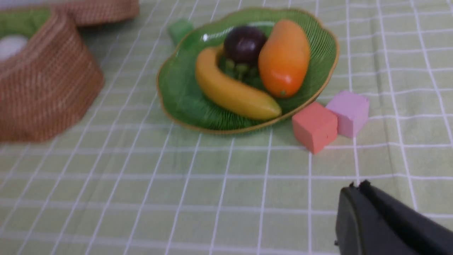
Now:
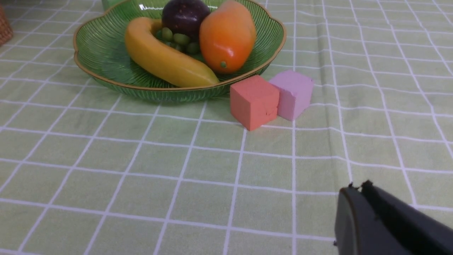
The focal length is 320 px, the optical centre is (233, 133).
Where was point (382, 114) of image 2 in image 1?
[440, 120]
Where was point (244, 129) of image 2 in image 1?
[309, 153]
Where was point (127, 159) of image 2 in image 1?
[218, 194]
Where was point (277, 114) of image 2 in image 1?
[338, 134]
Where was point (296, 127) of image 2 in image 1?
[356, 145]
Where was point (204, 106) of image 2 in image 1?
[271, 133]
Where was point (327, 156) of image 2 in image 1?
[389, 173]
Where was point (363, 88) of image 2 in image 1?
[421, 92]
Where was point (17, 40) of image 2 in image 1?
[107, 87]
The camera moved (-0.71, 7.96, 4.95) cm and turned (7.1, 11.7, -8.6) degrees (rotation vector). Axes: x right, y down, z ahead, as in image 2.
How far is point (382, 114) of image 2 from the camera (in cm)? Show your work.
Match in image 1: (440, 120)
Lens distortion: small
Corrected for the turn = (440, 120) rotated by (-7.1, -11.7, 8.6) degrees = (355, 183)
Parallax in y = 183 − 114 = 69 px
Pixels from centre = 183 − 133 = 50 px
Depth = (focal length × move down − pixels from centre × move ahead) ÷ parallax = (320 × 7.96 − 50 × 4.95) ÷ 69 = (2547.2 − 247.5) ÷ 69 = 2299.7 ÷ 69 = 33.3 cm
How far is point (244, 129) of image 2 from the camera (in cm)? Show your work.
Match in image 1: (309, 153)
Lens distortion: small
Corrected for the turn = (309, 153) rotated by (-7.1, -11.7, 8.6) degrees = (236, 199)
Parallax in y = 199 − 129 = 70 px
Pixels from centre = 199 − 133 = 66 px
Depth = (focal length × move down − pixels from centre × move ahead) ÷ parallax = (320 × 7.96 − 66 × 4.95) ÷ 70 = (2547.2 − 326.7) ÷ 70 = 2220.5 ÷ 70 = 31.7 cm
